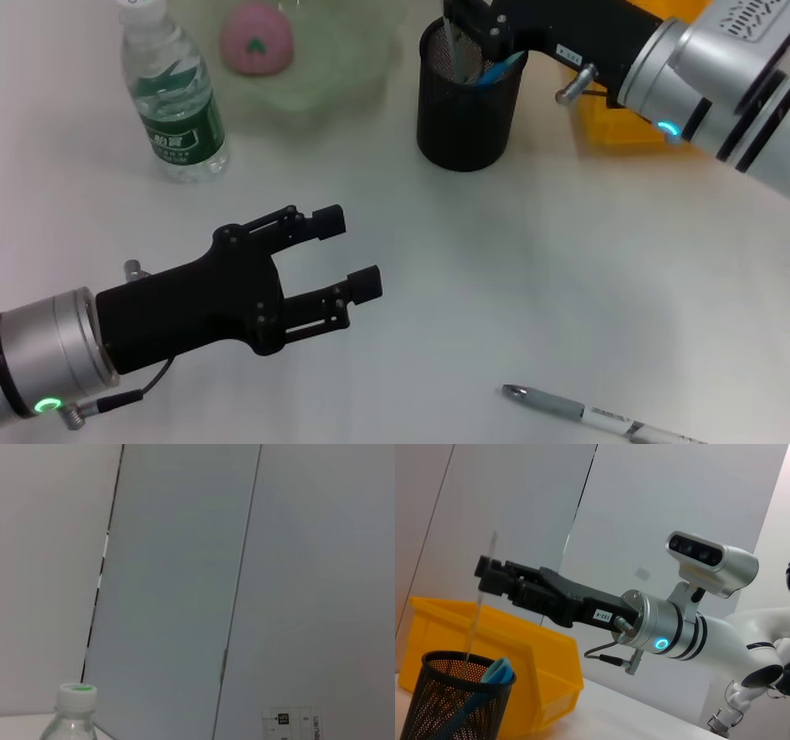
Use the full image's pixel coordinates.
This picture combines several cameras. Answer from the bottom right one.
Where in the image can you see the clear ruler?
(473, 623)

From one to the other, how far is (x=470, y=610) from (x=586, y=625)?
330mm

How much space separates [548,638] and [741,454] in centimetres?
57.4

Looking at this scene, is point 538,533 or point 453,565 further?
point 538,533

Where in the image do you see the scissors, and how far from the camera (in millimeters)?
[497,671], 343 millimeters

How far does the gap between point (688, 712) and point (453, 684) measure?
24.08 inches

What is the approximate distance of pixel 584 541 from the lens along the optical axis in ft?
2.885

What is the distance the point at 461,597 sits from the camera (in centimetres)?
62.3

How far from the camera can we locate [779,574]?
7.581 feet

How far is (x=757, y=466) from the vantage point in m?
0.785

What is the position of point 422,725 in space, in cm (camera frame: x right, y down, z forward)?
(-13.3, 10.6, 30.4)

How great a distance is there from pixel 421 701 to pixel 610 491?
0.675 metres

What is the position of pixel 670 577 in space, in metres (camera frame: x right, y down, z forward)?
(0.181, -0.037, 0.818)

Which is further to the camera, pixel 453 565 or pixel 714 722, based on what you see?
pixel 714 722

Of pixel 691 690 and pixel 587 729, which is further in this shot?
pixel 691 690

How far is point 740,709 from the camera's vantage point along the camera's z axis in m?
1.776

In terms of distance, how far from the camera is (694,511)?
0.814m

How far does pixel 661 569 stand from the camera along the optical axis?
826 millimetres

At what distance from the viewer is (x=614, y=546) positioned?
33.78 inches
